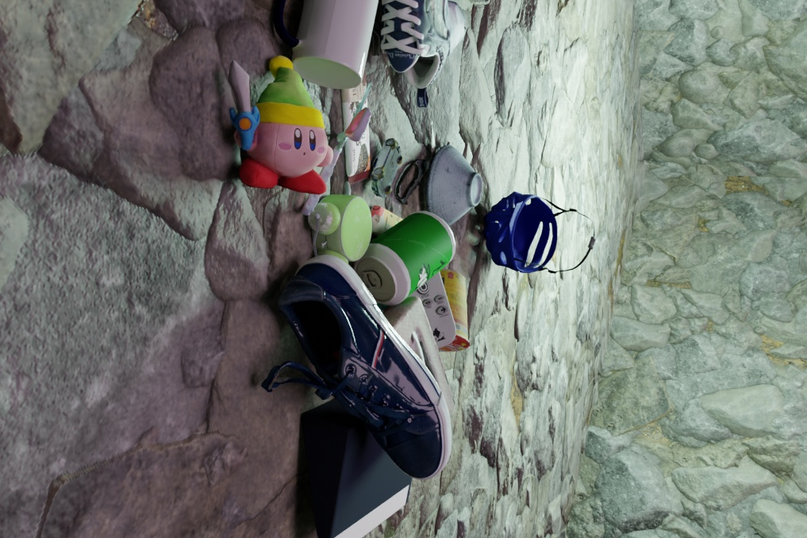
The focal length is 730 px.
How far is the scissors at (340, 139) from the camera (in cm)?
81.6
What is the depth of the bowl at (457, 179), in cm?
117.1
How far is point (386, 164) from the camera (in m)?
0.975
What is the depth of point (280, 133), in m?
0.686
